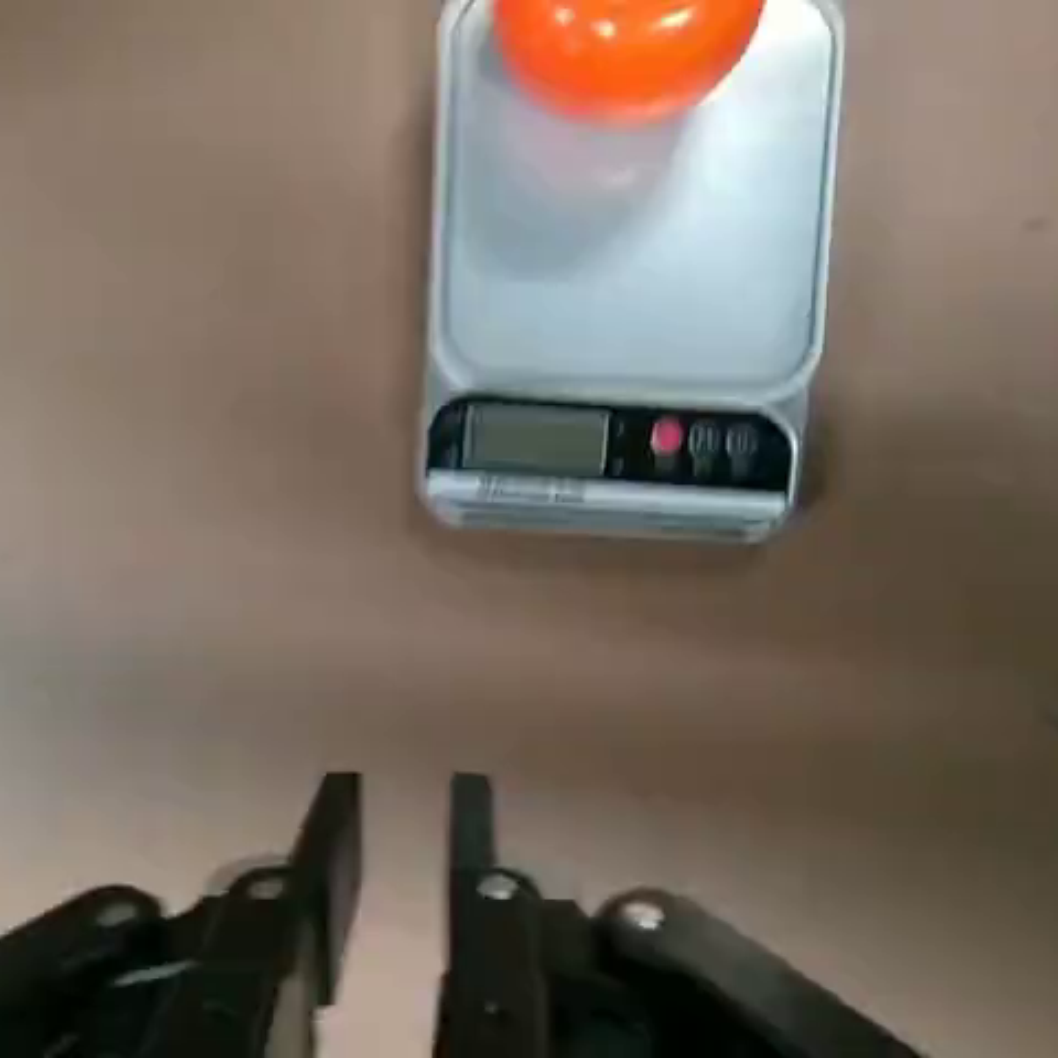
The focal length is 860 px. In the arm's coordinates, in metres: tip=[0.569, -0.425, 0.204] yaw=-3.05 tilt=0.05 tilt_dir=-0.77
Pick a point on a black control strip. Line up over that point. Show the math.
Black control strip: pixel (605, 441)
Going straight down, the gripper lands at: (460, 619)
Gap right in the picture ≈ 0.058 m
Gap up in the picture ≈ 0.073 m
Picture right, in the arm's axes = (cos(yaw), sin(yaw)) = (cos(-3.05), sin(-3.05)) = (-0.996, -0.091)
Picture up, in the arm's axes = (-sin(yaw), cos(yaw)) = (0.091, -0.996)
Move = gap right × picture right + gap up × picture up = 0.058 × (-0.996, -0.091) + 0.073 × (0.091, -0.996) = (-0.051, -0.078) m
Target = tip + move = (0.569, -0.425) + (-0.051, -0.078) = (0.518, -0.503) m
Distance to move = √((-0.051)² + (-0.078)²) = 0.093 m
Lined up already (within 0.02 m)? 0.093 ≥ 0.02, so no
